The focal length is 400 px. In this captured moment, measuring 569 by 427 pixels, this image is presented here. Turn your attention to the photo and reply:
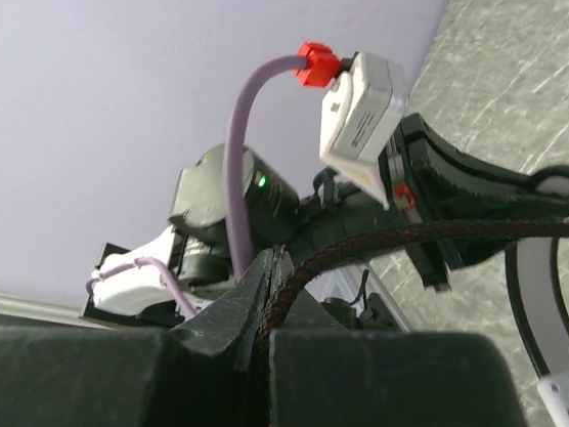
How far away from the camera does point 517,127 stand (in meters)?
0.508

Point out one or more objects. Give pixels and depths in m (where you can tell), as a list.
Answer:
- braided black cable (414, 235)
- white box (363, 117): 0.188 m

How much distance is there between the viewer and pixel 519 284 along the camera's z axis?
27.7 cm

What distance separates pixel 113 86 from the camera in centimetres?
71.8

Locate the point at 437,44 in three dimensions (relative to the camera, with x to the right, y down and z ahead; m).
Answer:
(0.285, -0.315, 0.737)

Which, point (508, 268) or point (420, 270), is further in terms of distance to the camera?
point (508, 268)

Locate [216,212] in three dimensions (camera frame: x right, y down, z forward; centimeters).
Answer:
(-3.8, -0.1, 22.3)

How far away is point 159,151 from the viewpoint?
773 mm

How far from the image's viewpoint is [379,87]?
181 millimetres

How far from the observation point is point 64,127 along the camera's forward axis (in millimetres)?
732

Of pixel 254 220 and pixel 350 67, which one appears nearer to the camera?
pixel 350 67

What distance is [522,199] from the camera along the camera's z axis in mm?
238

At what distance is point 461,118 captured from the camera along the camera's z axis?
622mm

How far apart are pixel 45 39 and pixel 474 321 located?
792 mm

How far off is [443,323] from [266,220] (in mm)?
417

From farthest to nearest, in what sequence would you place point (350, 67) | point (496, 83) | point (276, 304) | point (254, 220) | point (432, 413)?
point (496, 83), point (254, 220), point (350, 67), point (276, 304), point (432, 413)

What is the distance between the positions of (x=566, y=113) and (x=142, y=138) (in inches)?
26.24

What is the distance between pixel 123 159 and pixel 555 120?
27.41 inches
